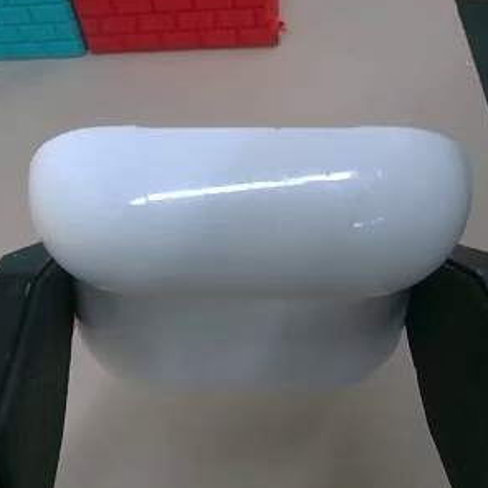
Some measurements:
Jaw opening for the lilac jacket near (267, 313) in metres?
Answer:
No lilac jacket visible
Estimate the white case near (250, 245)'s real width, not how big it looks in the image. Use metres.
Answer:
Roughly 0.047 meters
